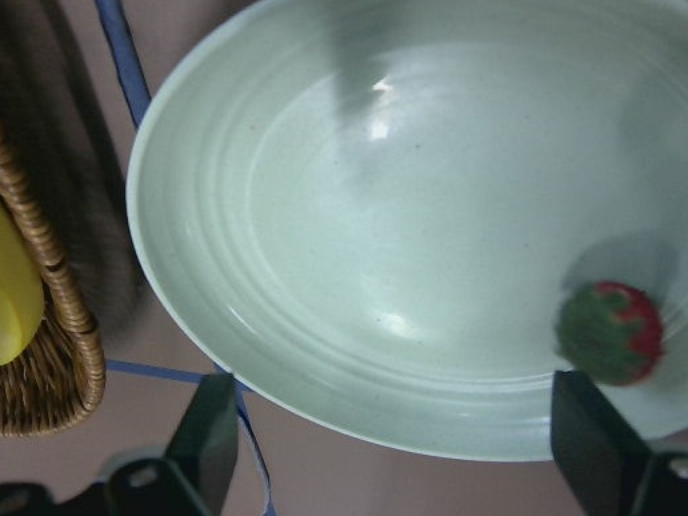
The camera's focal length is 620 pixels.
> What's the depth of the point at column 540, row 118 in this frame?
around 0.158 m
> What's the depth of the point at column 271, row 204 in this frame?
around 0.197 m
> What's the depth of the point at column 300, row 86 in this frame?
around 0.161 m
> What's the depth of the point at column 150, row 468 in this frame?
around 0.104 m
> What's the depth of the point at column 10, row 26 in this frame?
around 0.176 m
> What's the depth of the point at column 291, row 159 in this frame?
around 0.182 m
